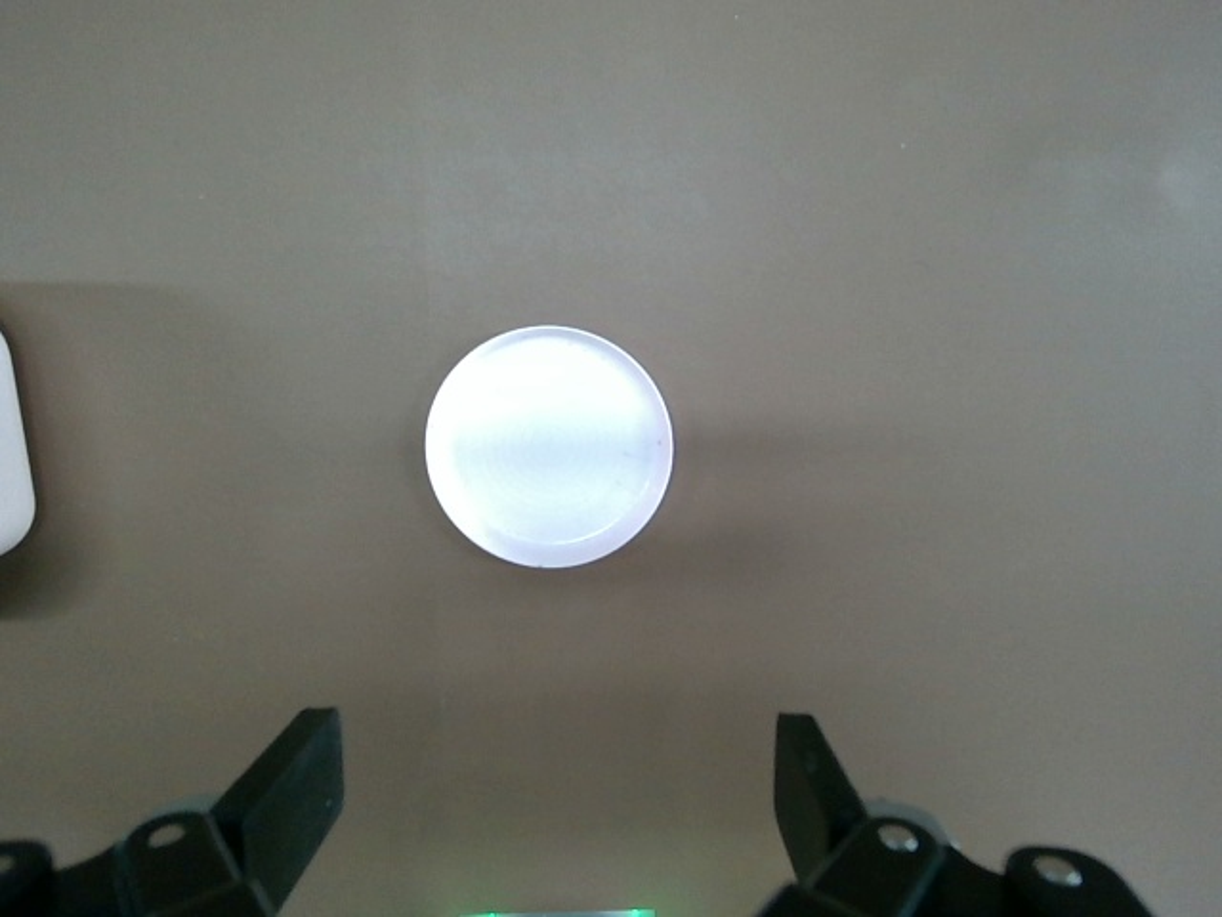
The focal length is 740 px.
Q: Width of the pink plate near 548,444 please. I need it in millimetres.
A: 186 millimetres
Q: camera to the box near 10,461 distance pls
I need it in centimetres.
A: 52.6 centimetres
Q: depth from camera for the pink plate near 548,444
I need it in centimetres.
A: 57.0 centimetres
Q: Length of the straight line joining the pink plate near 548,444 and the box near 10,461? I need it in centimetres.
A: 38.6 centimetres
